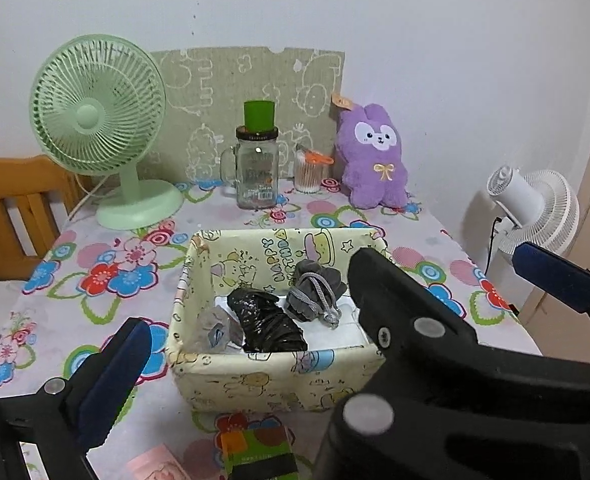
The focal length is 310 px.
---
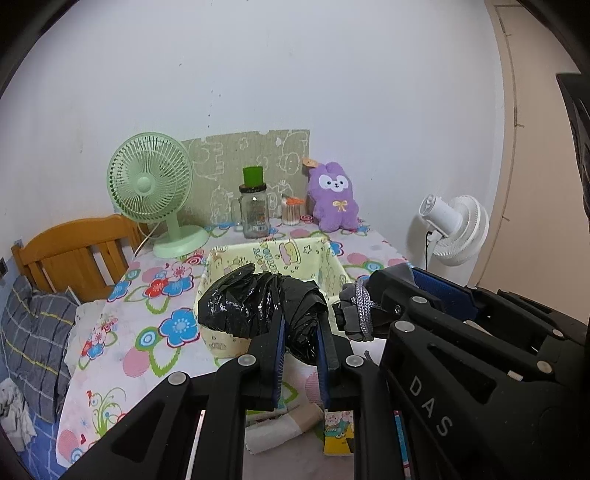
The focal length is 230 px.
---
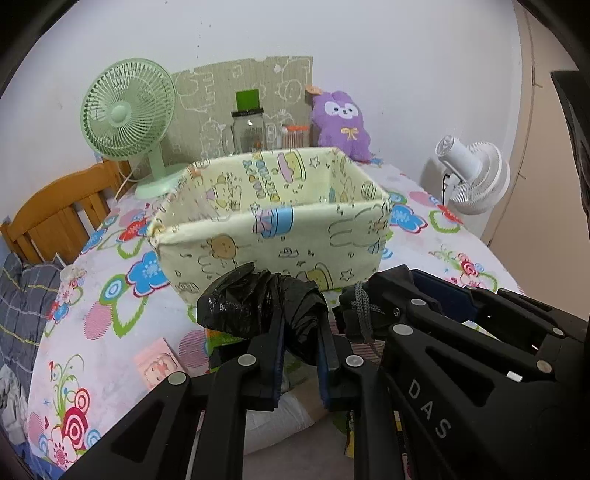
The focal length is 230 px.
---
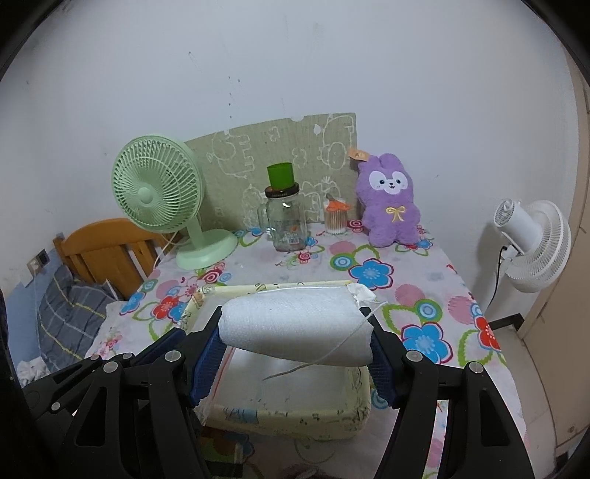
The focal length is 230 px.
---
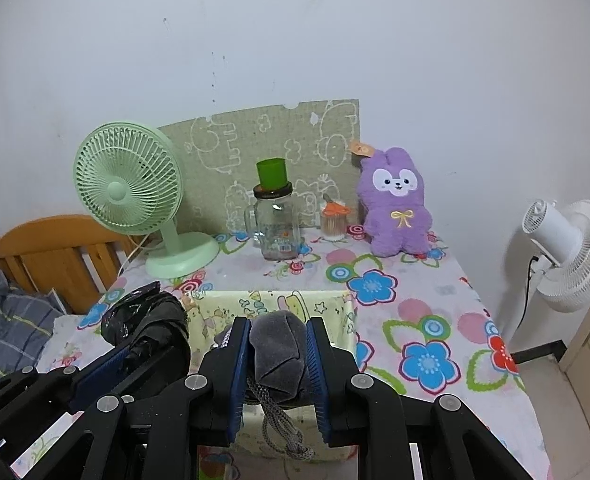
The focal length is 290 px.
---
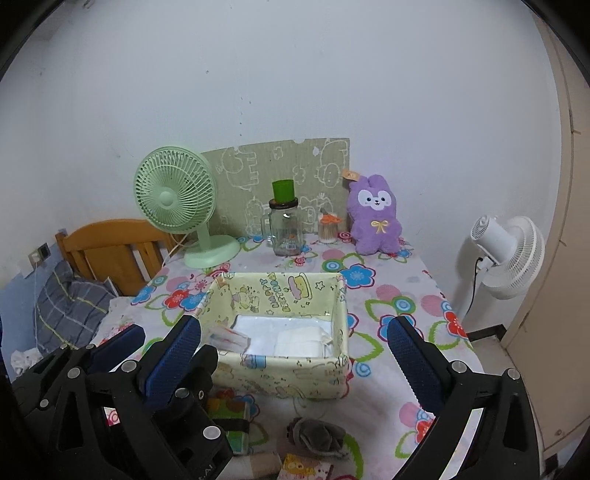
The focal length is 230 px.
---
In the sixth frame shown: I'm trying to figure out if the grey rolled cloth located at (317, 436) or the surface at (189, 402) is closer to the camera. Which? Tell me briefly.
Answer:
The surface at (189, 402), by the look of it.
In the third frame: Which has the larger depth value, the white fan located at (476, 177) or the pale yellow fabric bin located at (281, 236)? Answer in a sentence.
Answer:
The white fan is further.
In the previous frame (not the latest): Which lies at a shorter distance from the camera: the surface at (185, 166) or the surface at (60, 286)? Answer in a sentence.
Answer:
That would be the surface at (185, 166).
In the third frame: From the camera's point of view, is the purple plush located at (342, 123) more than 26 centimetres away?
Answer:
Yes.
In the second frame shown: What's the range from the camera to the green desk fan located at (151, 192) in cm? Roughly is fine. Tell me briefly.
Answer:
Looks like 40 centimetres.
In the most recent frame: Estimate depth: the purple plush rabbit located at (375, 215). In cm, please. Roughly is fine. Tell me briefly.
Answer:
Approximately 54 centimetres.
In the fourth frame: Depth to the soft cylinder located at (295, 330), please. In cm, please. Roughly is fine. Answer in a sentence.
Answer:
It's 9 centimetres away.
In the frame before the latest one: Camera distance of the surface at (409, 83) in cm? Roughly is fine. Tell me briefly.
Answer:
Around 52 centimetres.
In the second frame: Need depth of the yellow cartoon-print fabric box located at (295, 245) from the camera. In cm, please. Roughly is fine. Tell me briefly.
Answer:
38 centimetres or so.
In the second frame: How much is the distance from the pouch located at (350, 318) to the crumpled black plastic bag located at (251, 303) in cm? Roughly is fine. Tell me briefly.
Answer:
Approximately 7 centimetres.
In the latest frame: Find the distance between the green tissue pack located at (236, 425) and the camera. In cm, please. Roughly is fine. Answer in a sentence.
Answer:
It's about 20 centimetres away.
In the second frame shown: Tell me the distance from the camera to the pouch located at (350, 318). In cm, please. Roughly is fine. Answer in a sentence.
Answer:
That's 15 centimetres.
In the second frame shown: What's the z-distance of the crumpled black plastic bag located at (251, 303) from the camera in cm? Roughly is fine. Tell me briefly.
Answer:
Looks like 13 centimetres.
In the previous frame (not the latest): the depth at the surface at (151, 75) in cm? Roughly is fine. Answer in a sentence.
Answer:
I'd estimate 53 centimetres.
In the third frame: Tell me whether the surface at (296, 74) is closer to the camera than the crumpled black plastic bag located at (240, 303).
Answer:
No.
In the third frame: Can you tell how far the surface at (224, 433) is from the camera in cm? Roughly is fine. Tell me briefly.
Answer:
About 4 centimetres from the camera.
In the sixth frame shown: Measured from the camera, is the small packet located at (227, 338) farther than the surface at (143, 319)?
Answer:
No.
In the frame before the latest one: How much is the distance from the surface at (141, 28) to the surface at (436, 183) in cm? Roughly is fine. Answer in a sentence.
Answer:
It's about 78 centimetres.
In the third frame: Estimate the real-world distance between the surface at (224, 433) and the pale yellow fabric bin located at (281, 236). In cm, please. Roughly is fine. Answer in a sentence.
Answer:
It's about 14 centimetres.
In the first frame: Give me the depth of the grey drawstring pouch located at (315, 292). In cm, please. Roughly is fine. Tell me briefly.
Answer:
Maybe 30 centimetres.
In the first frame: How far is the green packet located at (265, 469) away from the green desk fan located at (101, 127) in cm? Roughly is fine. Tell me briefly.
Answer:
Estimated: 43 centimetres.
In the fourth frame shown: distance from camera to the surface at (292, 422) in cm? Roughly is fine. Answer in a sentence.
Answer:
It's 13 centimetres away.
